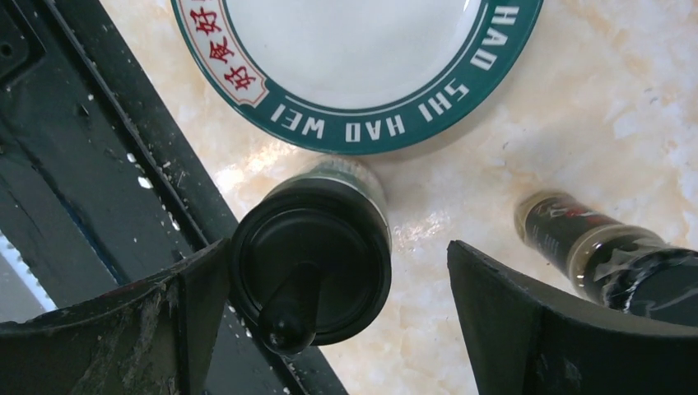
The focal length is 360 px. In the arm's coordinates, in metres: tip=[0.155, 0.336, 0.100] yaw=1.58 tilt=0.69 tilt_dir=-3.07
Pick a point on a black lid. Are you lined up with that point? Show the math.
Black lid: pixel (311, 271)
Where the gripper would land if lowered vertically: (339, 248)
Error right in the image ≈ -0.007 m
Error up in the image ≈ 0.002 m
Image right, in the arm's axes = (cos(yaw), sin(yaw)) = (cos(1.58), sin(1.58)) = (-0.009, 1.000)
Image up, in the arm's axes = (-sin(yaw), cos(yaw)) = (-1.000, -0.009)
Move = error right × image right + error up × image up = -0.007 × (-0.009, 1.000) + 0.002 × (-1.000, -0.009) = (-0.002, -0.007) m
Goal = tip + move = (0.155, 0.336) + (-0.002, -0.007) = (0.153, 0.329) m
Distance to move = √((-0.002)² + (-0.007)²) = 0.007 m
Lined up (within 0.02 m)? 0.007 < 0.02, so yes
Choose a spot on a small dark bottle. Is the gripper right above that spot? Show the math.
Small dark bottle: pixel (609, 255)
Where the gripper would land if lowered vertically: (339, 248)
Error right in the image ≈ 0.109 m
Error up in the image ≈ 0.000 m
Image right, in the arm's axes = (cos(yaw), sin(yaw)) = (cos(1.58), sin(1.58)) = (-0.009, 1.000)
Image up, in the arm's axes = (-sin(yaw), cos(yaw)) = (-1.000, -0.009)
Move = error right × image right + error up × image up = 0.109 × (-0.009, 1.000) + 0.000 × (-1.000, -0.009) = (-0.001, 0.109) m
Goal = tip + move = (0.155, 0.336) + (-0.001, 0.109) = (0.154, 0.445) m
Distance to move = √((-0.001)² + 0.109²) = 0.109 m
Lined up (within 0.02 m)? 0.109 ≥ 0.02, so no
